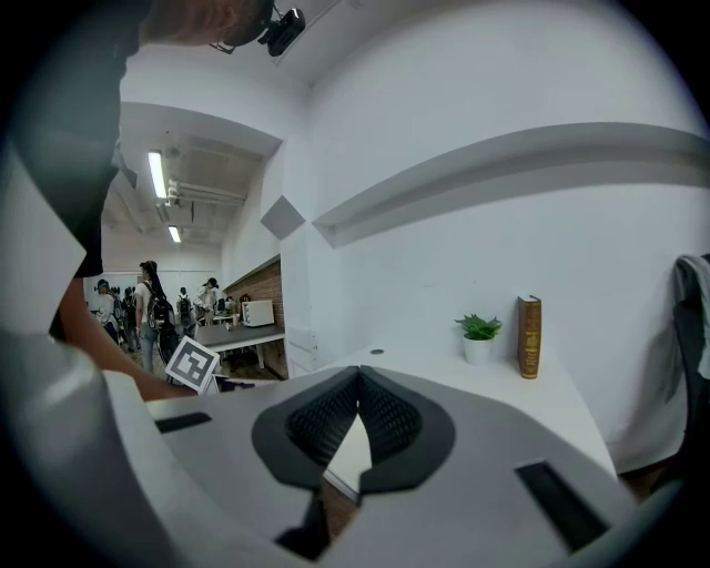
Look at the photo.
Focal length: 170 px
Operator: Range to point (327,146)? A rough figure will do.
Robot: 0.9 m.
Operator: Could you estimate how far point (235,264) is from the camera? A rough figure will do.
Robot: 2.7 m.
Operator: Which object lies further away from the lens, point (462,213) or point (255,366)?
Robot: Point (255,366).
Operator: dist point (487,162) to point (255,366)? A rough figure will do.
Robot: 3.6 m.
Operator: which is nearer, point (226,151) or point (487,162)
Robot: Point (487,162).
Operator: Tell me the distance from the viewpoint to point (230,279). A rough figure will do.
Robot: 3.2 m.
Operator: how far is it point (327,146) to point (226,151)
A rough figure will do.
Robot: 2.0 m.
